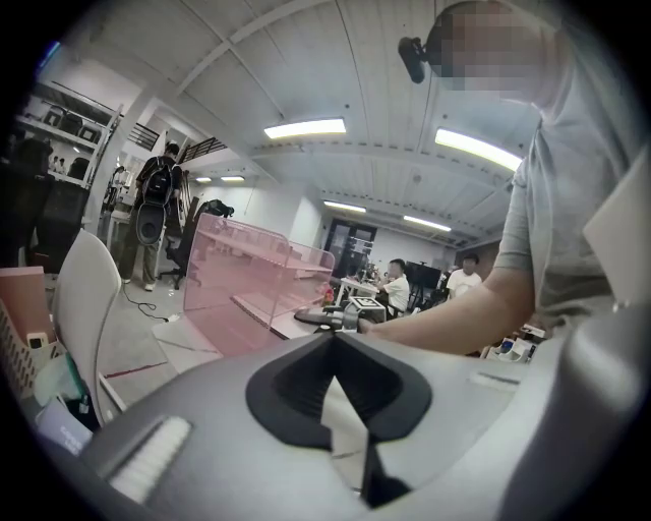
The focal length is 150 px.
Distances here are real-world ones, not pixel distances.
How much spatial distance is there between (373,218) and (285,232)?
2639 millimetres

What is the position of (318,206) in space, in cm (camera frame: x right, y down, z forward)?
(-28.9, -168.5, 468.4)

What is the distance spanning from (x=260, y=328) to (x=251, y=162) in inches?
162.11

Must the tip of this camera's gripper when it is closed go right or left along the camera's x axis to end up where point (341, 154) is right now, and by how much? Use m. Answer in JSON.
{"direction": "right", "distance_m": 0.208}

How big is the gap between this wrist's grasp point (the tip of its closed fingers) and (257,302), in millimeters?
191

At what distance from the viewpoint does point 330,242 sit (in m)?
4.93

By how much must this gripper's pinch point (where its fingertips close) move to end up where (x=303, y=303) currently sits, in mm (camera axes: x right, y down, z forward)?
(-65, 51, 239)

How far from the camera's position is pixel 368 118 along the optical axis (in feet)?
5.10

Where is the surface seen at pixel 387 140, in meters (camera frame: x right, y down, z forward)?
(0.865, -1.744, 1.847)

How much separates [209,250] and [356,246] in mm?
4553

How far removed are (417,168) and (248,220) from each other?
4.48 meters

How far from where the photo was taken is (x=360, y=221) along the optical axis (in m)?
4.59

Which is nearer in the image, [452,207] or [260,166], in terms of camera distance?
[452,207]

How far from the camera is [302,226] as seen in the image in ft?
13.92

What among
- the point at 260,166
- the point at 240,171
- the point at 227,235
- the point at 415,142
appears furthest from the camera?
the point at 240,171

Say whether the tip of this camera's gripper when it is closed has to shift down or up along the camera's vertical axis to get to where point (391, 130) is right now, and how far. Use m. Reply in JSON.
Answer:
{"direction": "up", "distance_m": 1.796}

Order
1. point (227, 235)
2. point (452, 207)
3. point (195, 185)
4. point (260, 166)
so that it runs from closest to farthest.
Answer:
point (227, 235), point (452, 207), point (260, 166), point (195, 185)

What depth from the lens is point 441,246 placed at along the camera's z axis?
416.0 cm

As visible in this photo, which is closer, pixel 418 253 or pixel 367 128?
pixel 367 128

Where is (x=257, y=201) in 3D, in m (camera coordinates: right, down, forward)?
(-2.133, -1.750, 4.278)

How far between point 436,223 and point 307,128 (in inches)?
129.90

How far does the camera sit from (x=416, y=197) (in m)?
3.10

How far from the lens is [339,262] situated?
4827 mm

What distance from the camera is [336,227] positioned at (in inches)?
192.45

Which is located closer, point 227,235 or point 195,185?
point 227,235

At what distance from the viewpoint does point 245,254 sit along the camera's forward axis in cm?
26.8

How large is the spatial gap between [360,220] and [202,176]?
592.9 centimetres
